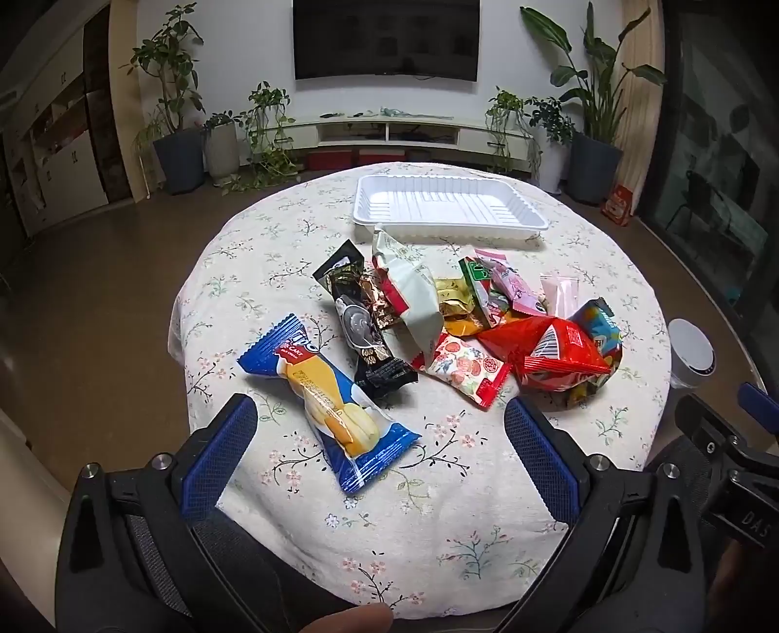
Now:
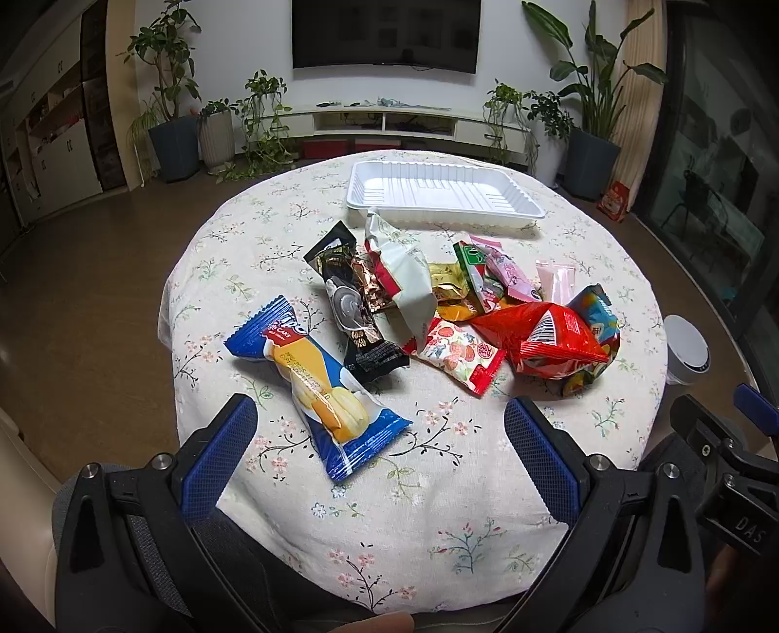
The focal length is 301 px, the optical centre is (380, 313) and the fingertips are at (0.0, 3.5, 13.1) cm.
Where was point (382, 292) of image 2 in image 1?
[390, 309]
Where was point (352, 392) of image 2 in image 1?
[363, 408]
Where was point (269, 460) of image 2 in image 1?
[283, 473]
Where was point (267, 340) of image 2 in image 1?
[280, 358]
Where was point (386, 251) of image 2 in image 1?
[393, 269]
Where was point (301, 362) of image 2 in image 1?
[313, 380]
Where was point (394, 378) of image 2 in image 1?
[403, 393]
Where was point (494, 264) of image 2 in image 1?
[499, 278]
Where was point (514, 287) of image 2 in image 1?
[519, 300]
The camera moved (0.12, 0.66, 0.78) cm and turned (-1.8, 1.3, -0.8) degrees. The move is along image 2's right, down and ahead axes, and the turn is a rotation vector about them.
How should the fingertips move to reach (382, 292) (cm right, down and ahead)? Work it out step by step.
In image 1: (390, 309)
Lens distortion: small
Without the rotation = (390, 309) rotated by (1.8, -1.3, 0.8) degrees = (383, 300)
Shift in y = 300 − 292 = 8 px, too small to triangulate
Depth by eye ≈ 28.1 cm
Right of the camera = (x − centre x) × depth ÷ focal length = (382 − 380) × 28.1 ÷ 301 = 0.2 cm
Down from the camera = (y − centre y) × depth ÷ focal length = (292 − 313) × 28.1 ÷ 301 = -2.0 cm
From the fingertips = (right, down, depth) − fingertips = (0.2, -2.0, 28.1) − (0.0, 3.5, 13.1) = (0.2, -5.5, 15.0) cm
Is that point where the fingertips would close? no
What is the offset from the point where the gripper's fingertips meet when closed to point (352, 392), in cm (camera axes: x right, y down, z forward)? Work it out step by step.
In image 1: (363, 408)
Lens distortion: small
Without the rotation = (363, 408) rotated by (1.8, -1.3, 0.8) degrees = (355, 398)
Shift in y = 398 − 392 = 6 px, too small to triangulate
Depth by eye ≈ 19.7 cm
Right of the camera = (x − centre x) × depth ÷ focal length = (352 − 380) × 19.7 ÷ 301 = -1.8 cm
Down from the camera = (y − centre y) × depth ÷ focal length = (392 − 313) × 19.7 ÷ 301 = 5.2 cm
From the fingertips = (right, down, depth) − fingertips = (-1.8, 5.2, 19.7) − (0.0, 3.5, 13.1) = (-1.8, 1.7, 6.6) cm
Is that point where the fingertips would close? no
